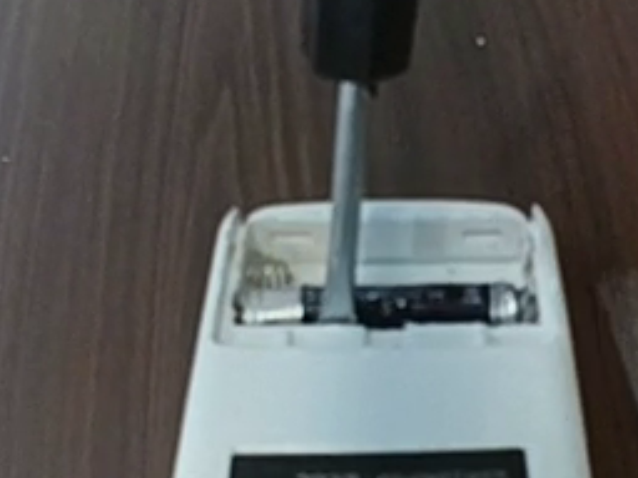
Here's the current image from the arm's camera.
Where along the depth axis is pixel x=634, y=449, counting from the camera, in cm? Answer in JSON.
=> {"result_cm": 11.7}
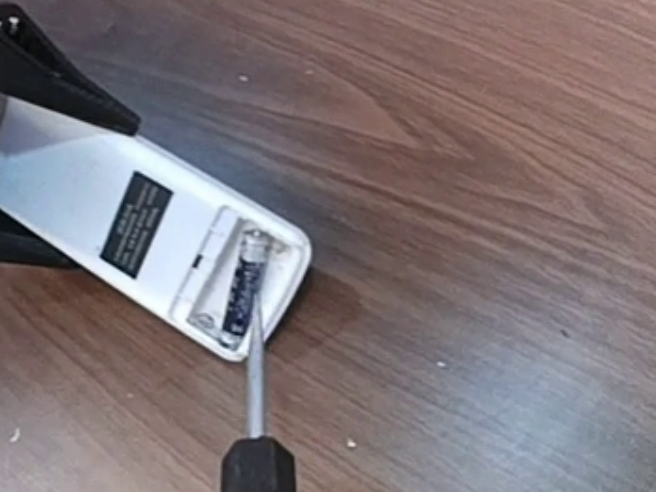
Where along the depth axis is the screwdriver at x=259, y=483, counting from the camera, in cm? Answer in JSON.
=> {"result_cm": 10.0}
